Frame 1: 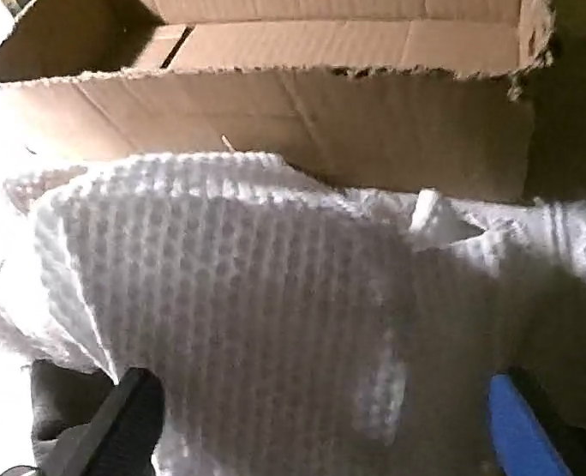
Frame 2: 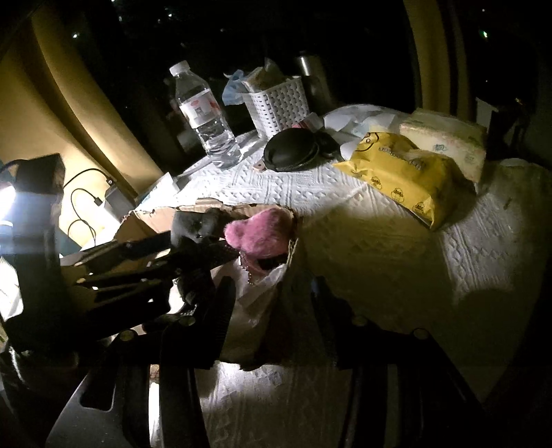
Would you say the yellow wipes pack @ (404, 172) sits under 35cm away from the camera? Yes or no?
yes
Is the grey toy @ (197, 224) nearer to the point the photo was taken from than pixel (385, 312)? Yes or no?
no
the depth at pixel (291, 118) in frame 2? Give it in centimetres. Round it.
37
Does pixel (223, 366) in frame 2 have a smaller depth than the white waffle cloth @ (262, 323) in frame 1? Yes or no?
no
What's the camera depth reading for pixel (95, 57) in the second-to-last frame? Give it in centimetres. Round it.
31
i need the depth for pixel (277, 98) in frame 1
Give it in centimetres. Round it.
17
